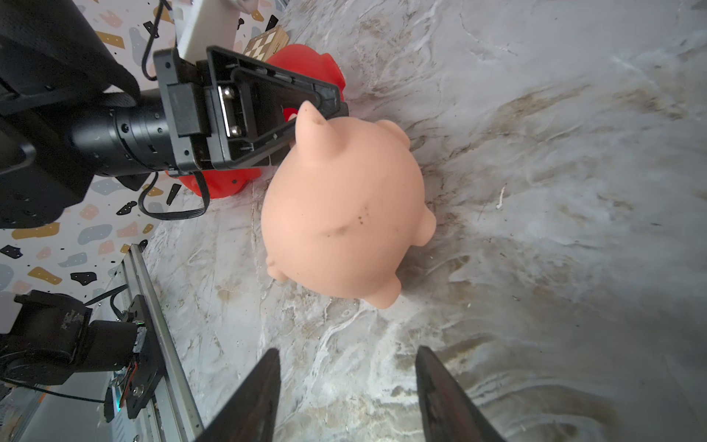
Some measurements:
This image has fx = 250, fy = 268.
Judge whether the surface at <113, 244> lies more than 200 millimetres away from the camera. Yep
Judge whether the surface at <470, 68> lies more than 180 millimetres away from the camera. Yep
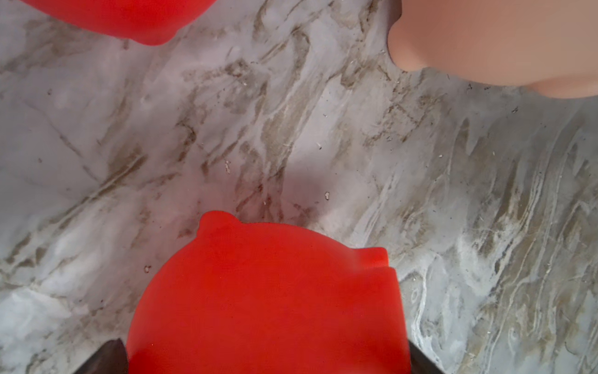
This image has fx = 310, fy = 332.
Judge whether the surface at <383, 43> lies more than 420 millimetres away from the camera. Nope
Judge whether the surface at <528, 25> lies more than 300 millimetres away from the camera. Nope
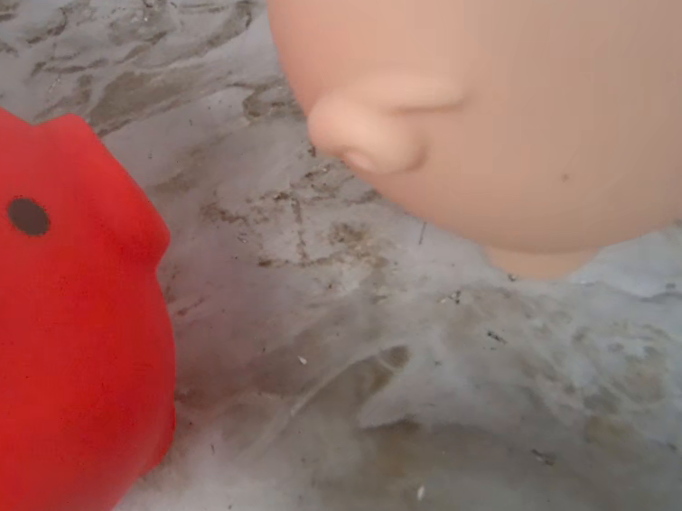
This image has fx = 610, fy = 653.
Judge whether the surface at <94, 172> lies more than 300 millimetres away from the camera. Nope
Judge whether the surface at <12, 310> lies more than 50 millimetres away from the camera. Yep
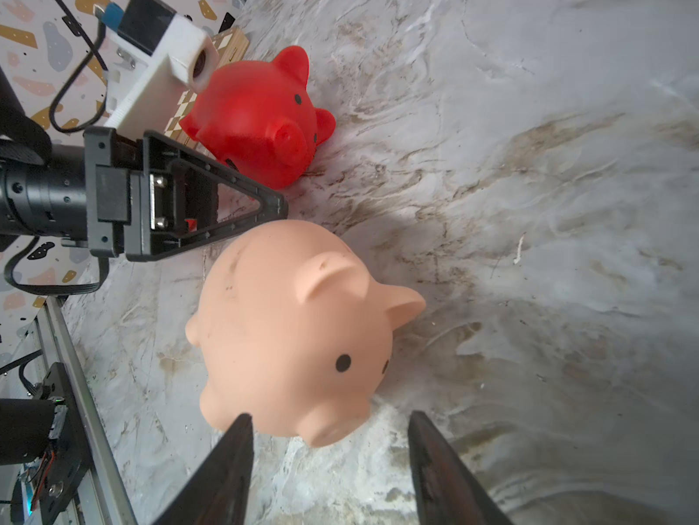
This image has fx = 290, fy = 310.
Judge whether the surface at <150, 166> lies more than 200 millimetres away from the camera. Nope
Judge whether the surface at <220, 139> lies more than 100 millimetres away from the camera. Yep
